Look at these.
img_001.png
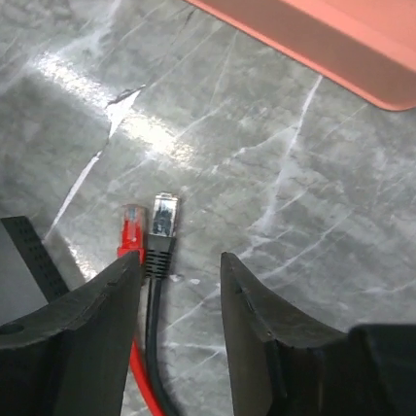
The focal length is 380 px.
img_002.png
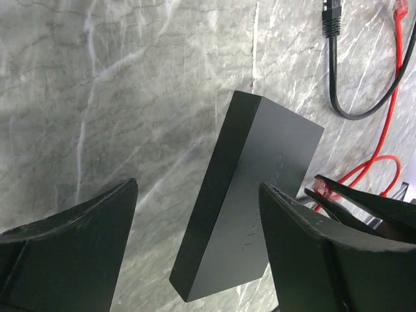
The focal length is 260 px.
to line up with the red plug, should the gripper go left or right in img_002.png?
Right.

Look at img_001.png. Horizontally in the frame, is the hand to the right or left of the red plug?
Right.

